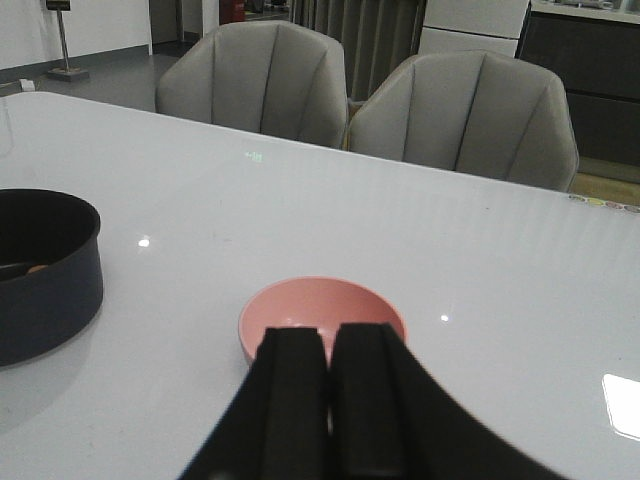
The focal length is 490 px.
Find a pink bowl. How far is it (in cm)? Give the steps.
Position in the image: (321, 302)
Edge pixels: (239, 320), (398, 314)
Span in pixels = sqrt((398 - 239)^2 + (320 - 314)^2) = 159 px
Actual span: about 13.3 cm
Depth = focal length * actual span / span in pixels = 490 * 13.3 / 159 = 41.0 cm
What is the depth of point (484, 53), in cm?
112.4
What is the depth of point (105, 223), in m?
0.621
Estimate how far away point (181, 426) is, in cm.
36.7
